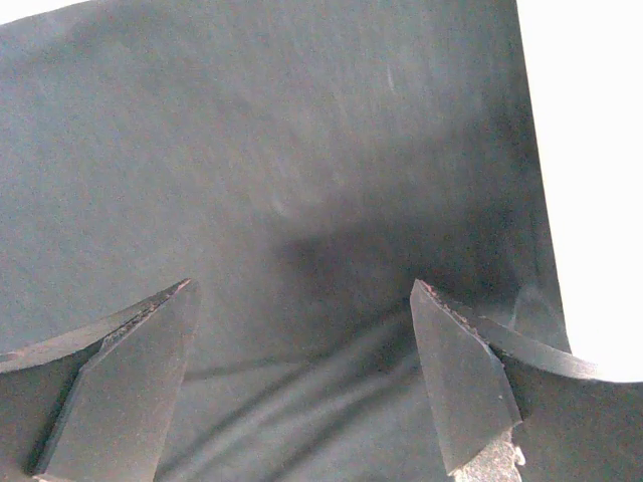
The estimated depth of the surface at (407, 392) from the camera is 0.23 m.
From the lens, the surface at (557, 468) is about 0.06 m away.
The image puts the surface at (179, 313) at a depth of 0.13 m.
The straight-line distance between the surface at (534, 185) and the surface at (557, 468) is 0.16 m.
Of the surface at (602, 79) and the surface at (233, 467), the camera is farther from the surface at (233, 467).
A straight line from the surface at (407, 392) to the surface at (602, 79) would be 0.18 m long.
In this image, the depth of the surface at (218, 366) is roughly 0.24 m.
